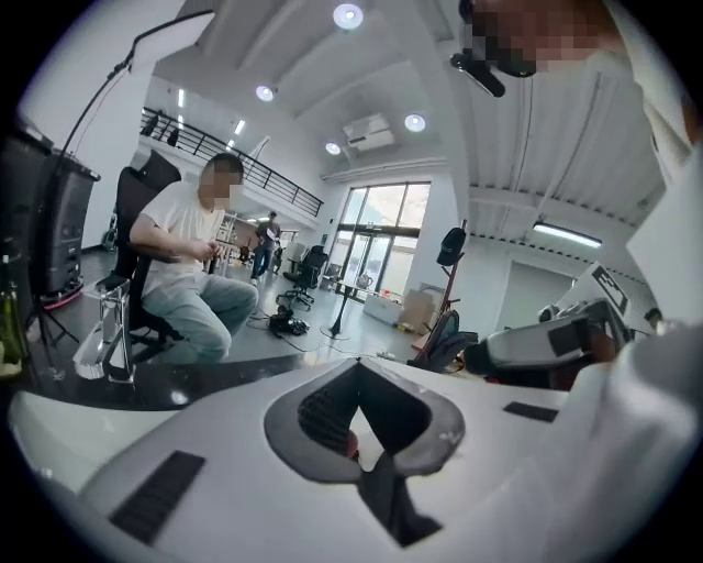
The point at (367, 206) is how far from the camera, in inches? It's roughly 245.5 inches from the lens.
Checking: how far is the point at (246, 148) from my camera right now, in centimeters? The camera is 444.6 centimeters from the point at (246, 148).
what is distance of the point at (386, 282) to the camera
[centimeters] 526.9 centimeters, roughly.
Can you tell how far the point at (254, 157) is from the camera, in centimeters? Its depth is about 477.6 centimeters.
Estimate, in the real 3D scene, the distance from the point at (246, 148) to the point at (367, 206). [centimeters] Just about 509.0 centimeters.
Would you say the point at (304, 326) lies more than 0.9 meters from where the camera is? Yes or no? yes
